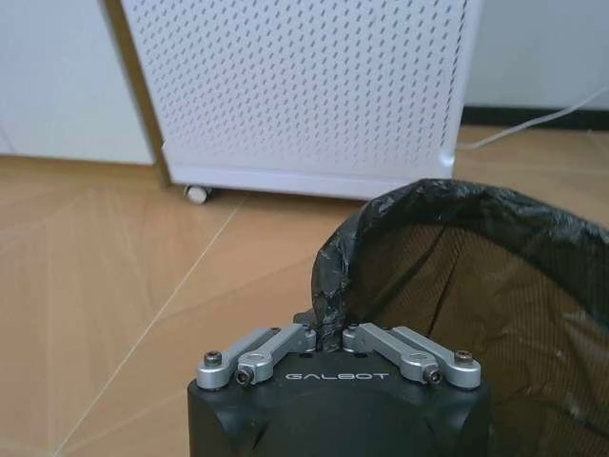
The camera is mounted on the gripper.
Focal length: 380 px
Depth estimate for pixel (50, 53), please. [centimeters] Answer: 72.6cm from the camera.
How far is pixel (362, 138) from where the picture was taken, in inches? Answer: I'd say 24.9in.
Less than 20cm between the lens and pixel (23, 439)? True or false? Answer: False
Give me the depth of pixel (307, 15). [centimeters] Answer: I'd say 54.0cm.
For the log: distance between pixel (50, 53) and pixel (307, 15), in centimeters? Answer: About 53.8cm, straight-line.
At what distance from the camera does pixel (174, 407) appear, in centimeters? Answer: 45.7cm or so.
